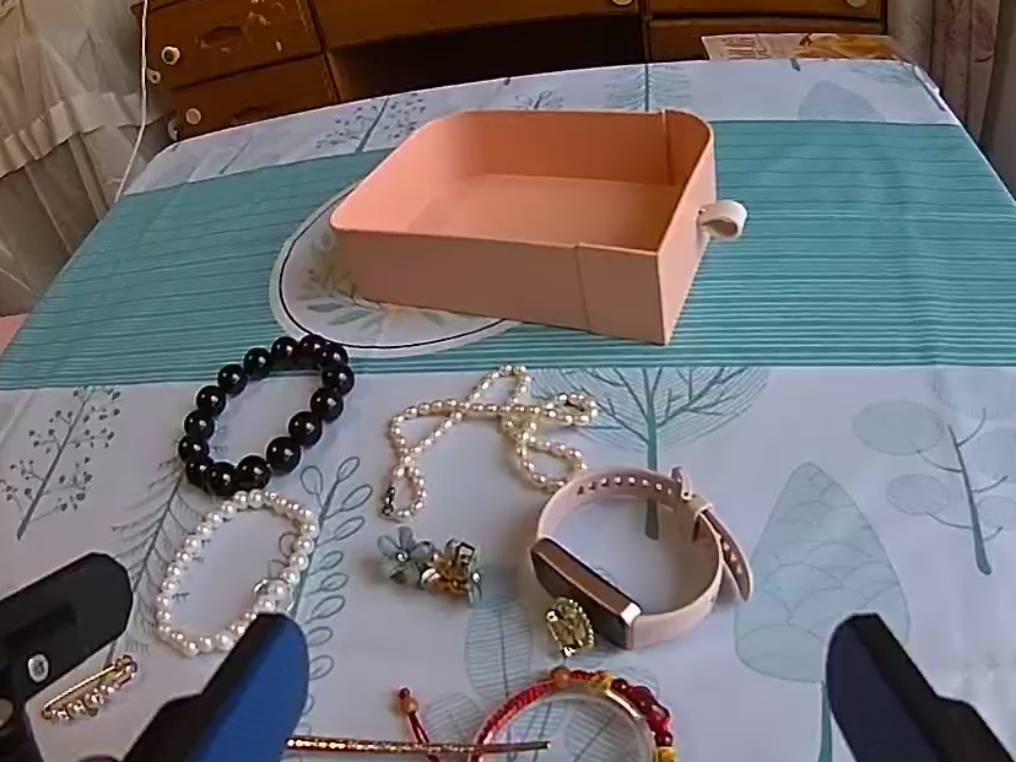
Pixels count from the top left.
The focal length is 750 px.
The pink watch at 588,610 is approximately 64 millimetres in width.
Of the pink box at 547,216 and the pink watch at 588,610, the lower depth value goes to the pink watch.
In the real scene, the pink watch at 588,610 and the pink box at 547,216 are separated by 247 millimetres, point to point.
